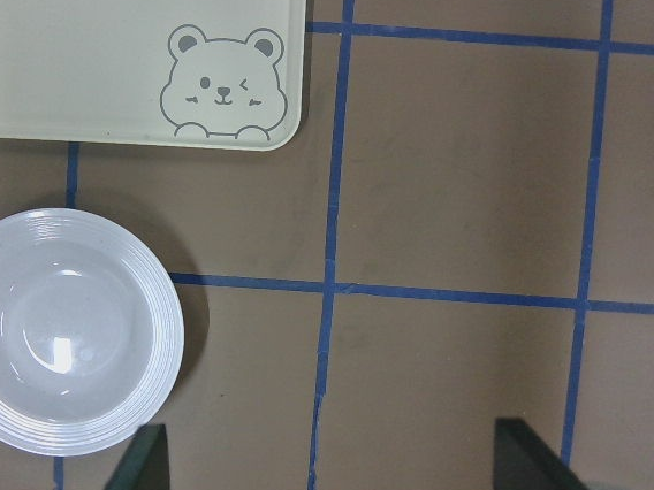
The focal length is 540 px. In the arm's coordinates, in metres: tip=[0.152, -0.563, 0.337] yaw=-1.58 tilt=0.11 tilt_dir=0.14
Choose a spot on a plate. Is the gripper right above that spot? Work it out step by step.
Plate: pixel (59, 321)
Spot straight below the gripper: (309, 302)
Offset right in the picture ~ -0.234 m
Offset up in the picture ~ -0.011 m
Picture right, in the arm's axes = (cos(yaw), sin(yaw)) = (cos(-1.58), sin(-1.58)) = (-0.009, -1.000)
Picture up, in the arm's axes = (-sin(yaw), cos(yaw)) = (1.000, -0.009)
Move = offset right * picture right + offset up * picture up = -0.234 * (-0.009, -1.000) + (-0.011) * (1.000, -0.009) = (-0.009, 0.234) m
Goal = tip + move = (0.152, -0.563) + (-0.009, 0.234) = (0.143, -0.329) m
Length of the move = sqrt((-0.009)**2 + 0.234**2) = 0.234 m
Lined up (within 0.02 m)? 0.234 >= 0.02, so no
